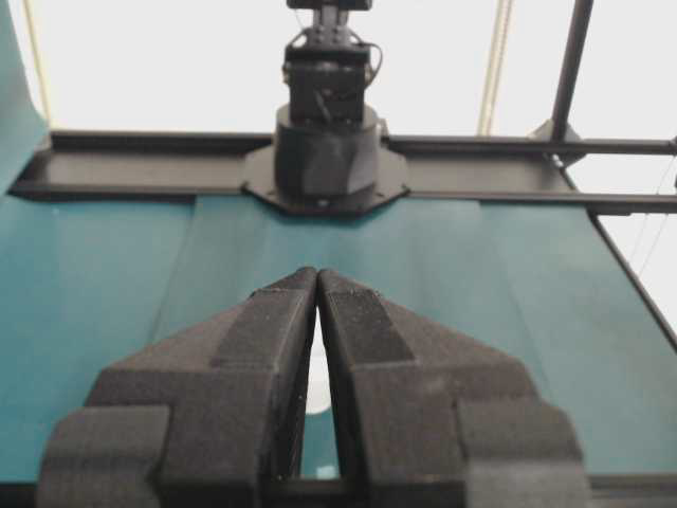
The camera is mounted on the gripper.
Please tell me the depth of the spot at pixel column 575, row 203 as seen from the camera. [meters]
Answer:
around 0.716 meters
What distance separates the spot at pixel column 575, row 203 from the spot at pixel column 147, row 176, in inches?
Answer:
around 18.6 inches
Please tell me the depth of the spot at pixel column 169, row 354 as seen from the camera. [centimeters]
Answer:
around 10.3 centimeters
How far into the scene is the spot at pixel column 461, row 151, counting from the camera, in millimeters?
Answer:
around 841 millimeters
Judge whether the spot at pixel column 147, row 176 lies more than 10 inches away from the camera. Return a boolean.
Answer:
true
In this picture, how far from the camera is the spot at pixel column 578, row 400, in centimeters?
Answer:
around 45.8 centimeters
